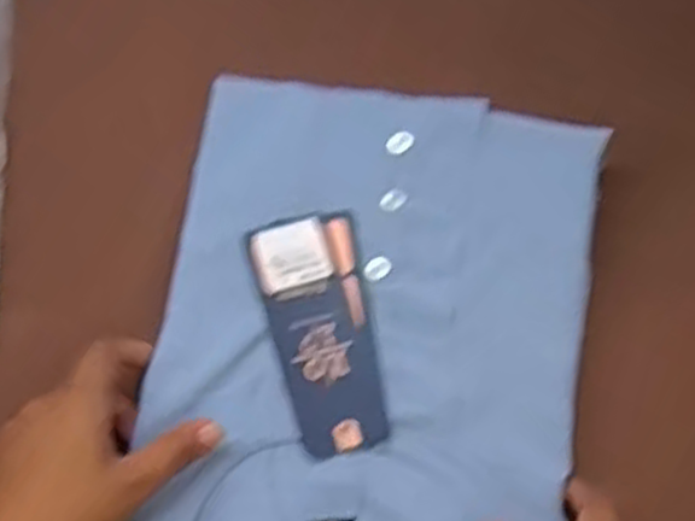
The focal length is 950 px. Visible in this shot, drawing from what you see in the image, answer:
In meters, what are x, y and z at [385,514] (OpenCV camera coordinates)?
(0.018, 0.122, 0.457)

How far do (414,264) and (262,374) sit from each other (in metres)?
0.10

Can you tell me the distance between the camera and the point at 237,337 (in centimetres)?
48.4

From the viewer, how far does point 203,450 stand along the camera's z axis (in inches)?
17.52

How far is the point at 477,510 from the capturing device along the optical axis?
1.517 ft

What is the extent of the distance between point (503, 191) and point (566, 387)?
0.351 ft

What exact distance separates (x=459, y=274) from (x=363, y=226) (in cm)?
5.5

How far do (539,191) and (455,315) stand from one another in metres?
0.08

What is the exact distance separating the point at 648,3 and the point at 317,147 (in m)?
0.24

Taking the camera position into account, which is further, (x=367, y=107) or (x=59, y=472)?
(x=367, y=107)

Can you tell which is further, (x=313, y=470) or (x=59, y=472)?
(x=313, y=470)

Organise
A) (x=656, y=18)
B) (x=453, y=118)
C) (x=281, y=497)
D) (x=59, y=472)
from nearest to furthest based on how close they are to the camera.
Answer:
1. (x=59, y=472)
2. (x=281, y=497)
3. (x=453, y=118)
4. (x=656, y=18)

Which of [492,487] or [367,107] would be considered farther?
[367,107]

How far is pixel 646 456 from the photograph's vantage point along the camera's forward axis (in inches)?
21.12

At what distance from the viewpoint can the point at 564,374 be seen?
48.9 centimetres

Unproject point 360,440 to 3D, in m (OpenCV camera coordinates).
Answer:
(0.006, 0.089, 0.470)

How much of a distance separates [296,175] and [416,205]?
66mm

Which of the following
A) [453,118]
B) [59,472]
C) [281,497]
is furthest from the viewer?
[453,118]

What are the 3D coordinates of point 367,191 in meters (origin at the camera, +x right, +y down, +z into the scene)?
(0.010, -0.036, 0.508)

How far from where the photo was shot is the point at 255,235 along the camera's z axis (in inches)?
19.57

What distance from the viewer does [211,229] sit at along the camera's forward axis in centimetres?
49.8

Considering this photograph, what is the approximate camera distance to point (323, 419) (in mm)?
476

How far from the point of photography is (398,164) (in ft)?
1.68
